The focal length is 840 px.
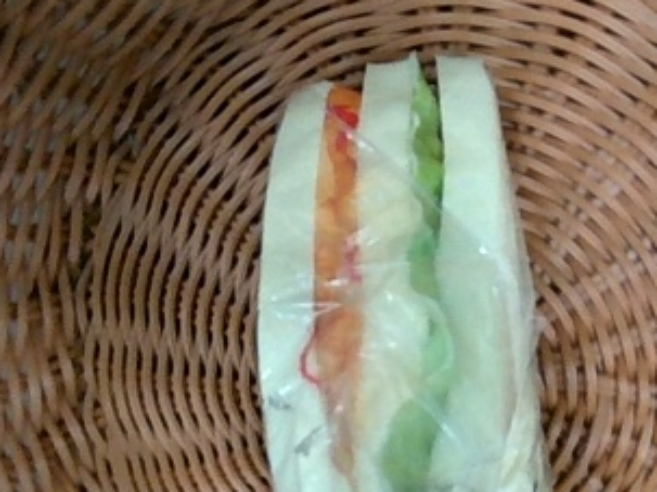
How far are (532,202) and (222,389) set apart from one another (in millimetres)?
99

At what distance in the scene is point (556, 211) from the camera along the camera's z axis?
208 millimetres

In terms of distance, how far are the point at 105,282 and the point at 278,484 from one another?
0.126m

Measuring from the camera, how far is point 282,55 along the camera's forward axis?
0.740ft

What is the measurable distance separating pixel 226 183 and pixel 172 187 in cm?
1.6

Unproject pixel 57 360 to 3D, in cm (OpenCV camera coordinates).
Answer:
(-7.5, 3.3, 25.1)

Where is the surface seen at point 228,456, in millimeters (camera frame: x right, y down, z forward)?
(-27, 59, 239)

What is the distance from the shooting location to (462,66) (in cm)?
18.4

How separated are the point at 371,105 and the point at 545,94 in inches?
2.30

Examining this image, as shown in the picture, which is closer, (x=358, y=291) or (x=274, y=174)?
(x=358, y=291)

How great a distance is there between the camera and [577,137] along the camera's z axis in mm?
204

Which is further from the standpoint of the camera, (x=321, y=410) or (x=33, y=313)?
(x=33, y=313)

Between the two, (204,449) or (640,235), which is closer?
(640,235)

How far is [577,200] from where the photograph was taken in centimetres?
20.5

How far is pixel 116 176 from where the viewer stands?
24.3 cm

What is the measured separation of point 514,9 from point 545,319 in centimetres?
7.9

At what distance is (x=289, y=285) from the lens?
0.151 m

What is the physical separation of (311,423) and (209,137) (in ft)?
0.382

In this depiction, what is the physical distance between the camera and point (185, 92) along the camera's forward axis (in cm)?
23.5

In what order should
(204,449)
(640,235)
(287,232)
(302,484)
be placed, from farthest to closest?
1. (204,449)
2. (640,235)
3. (287,232)
4. (302,484)

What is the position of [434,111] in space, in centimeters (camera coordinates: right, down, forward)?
(2.2, -2.7, 17.1)

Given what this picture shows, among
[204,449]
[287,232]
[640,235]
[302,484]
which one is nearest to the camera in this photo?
[302,484]

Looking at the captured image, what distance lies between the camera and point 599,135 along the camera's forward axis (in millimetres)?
201
